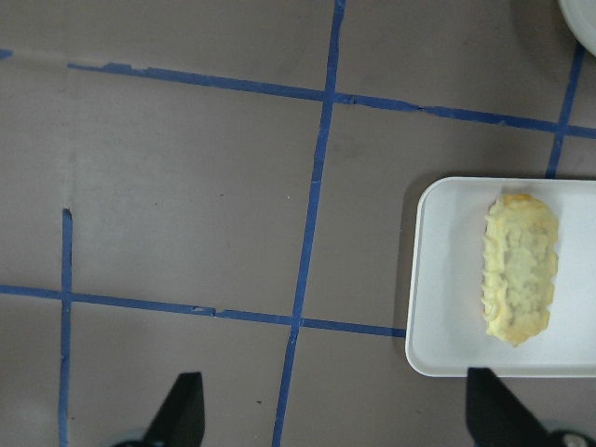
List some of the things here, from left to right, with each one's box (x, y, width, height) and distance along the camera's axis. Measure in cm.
1. white rectangular tray: [406, 177, 190, 200]; 47.9 cm
2. yellow bread: [482, 194, 76, 152]; 42.2 cm

